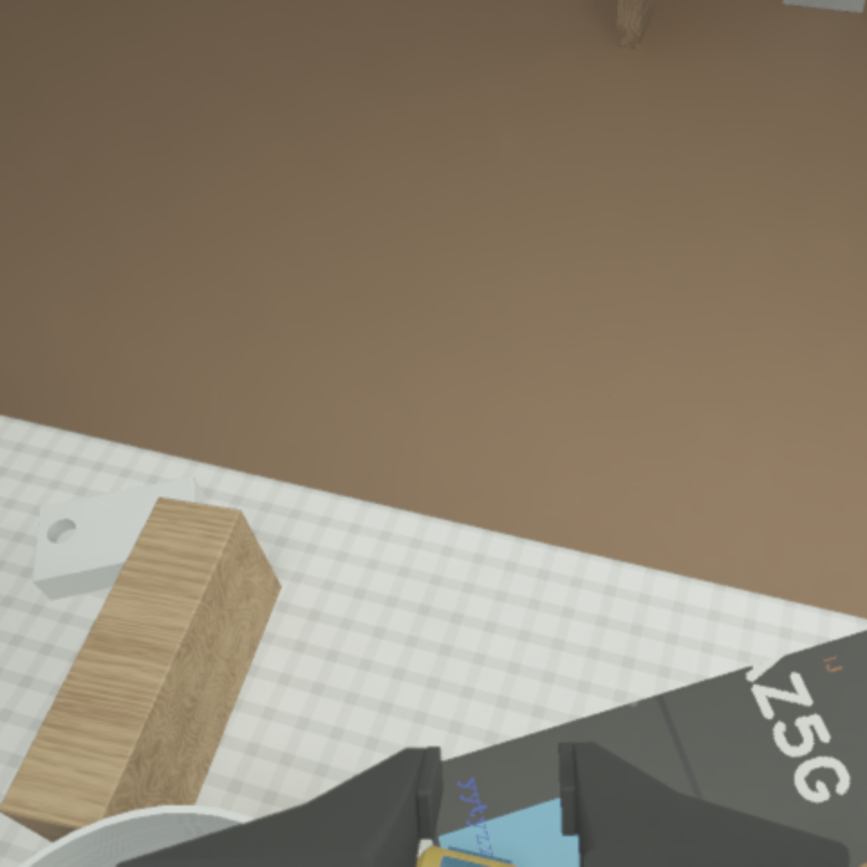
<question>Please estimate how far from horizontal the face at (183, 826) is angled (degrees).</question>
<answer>89°</answer>
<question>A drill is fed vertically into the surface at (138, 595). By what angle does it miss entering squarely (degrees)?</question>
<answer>0°</answer>
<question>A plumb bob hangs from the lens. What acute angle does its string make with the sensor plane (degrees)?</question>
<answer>52°</answer>
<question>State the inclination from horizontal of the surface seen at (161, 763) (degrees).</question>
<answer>90°</answer>
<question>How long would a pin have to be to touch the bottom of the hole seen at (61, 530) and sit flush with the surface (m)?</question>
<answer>0.01 m</answer>
